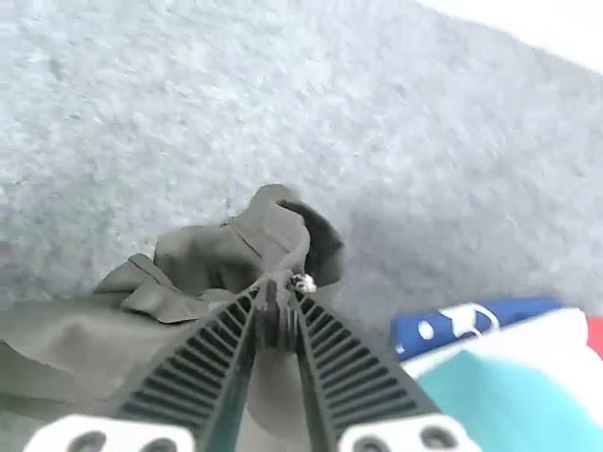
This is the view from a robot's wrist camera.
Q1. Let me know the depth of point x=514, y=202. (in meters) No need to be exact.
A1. 0.36 meters or so.

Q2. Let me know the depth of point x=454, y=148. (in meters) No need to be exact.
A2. 0.36 meters or so.

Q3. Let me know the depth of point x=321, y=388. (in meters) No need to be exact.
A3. 0.09 meters or so.

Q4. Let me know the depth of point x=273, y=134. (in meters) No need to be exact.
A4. 0.34 meters or so.

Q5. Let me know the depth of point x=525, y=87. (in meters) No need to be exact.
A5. 0.39 meters or so.

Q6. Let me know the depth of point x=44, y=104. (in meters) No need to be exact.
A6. 0.32 meters or so.

